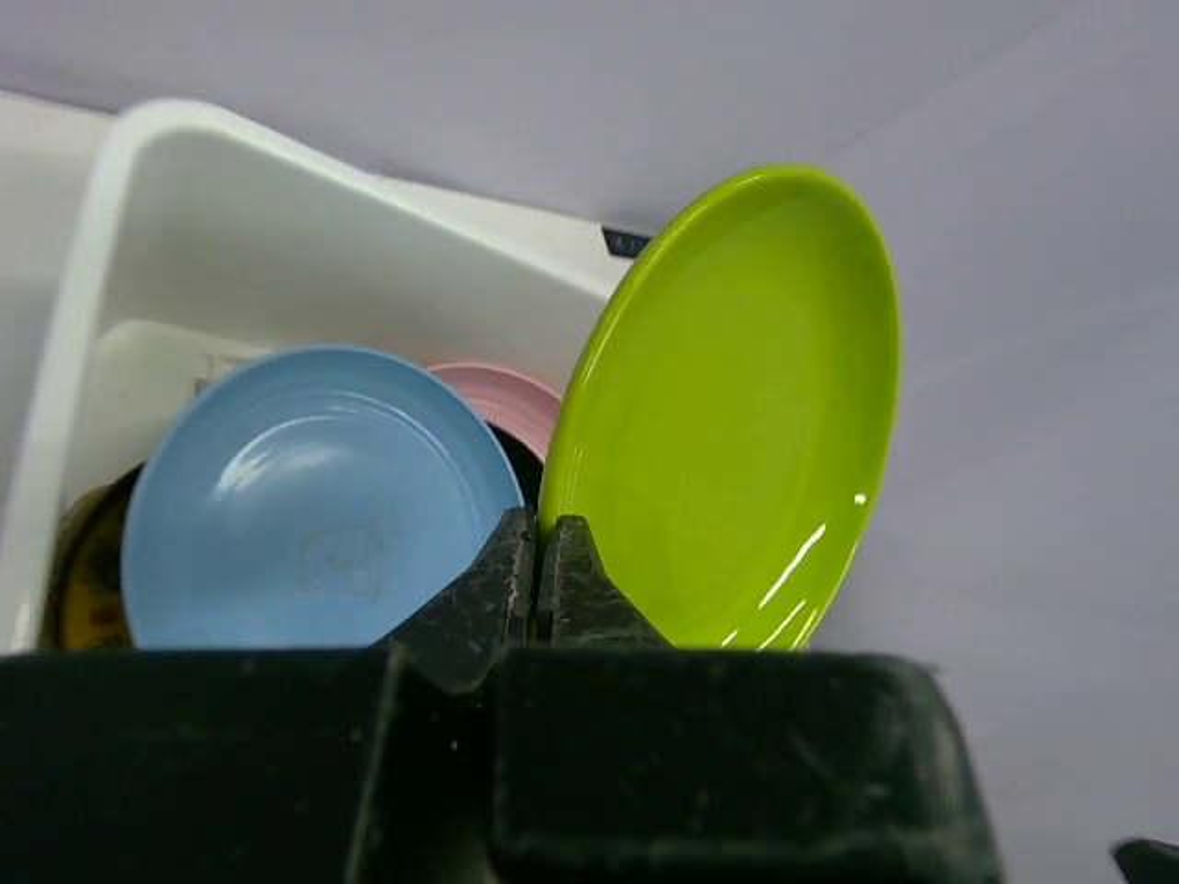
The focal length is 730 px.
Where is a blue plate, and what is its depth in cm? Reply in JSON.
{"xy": [328, 487], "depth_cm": 34.8}
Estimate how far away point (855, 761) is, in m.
0.031
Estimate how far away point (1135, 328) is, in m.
0.578
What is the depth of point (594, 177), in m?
0.652
